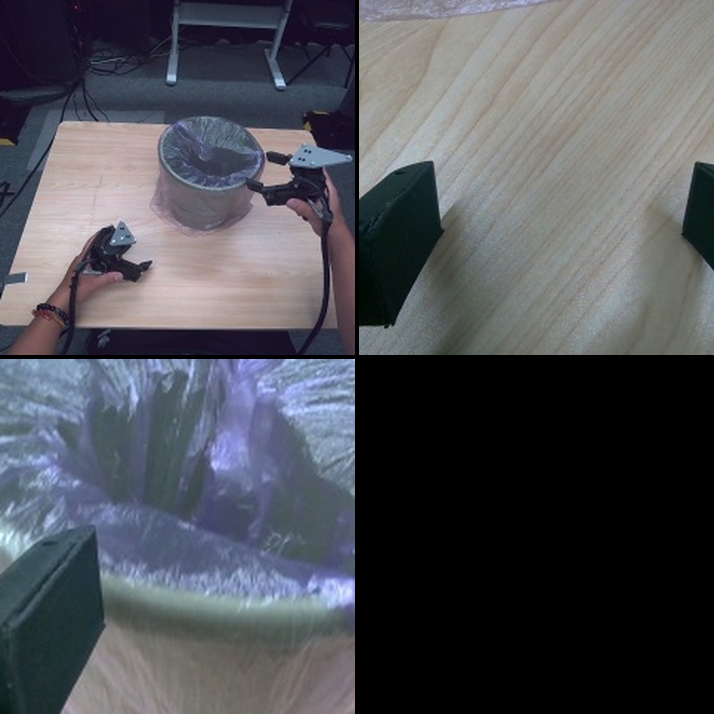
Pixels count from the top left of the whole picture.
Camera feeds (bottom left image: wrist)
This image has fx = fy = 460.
[INFO] camera range to the spot at pixel column 60, row 642: 79 millimetres
[INFO] the spot at pixel column 107, row 425 depth (from camera): 228 millimetres
[INFO] point-to-point distance the spot at pixel column 156, row 425–the spot at pixel column 334, row 657: 170 millimetres
[INFO] the spot at pixel column 156, row 425-the spot at pixel column 54, row 404 closer to camera: The spot at pixel column 54, row 404
[INFO] viewer distance to the spot at pixel column 158, row 600: 117 millimetres
[INFO] which farther the spot at pixel column 334, row 657 or the spot at pixel column 279, row 377: The spot at pixel column 279, row 377
[INFO] distance between the spot at pixel column 54, row 404 and the spot at pixel column 107, row 425: 36 millimetres
[INFO] the spot at pixel column 158, row 600 distance from the spot at pixel column 60, row 642: 41 millimetres
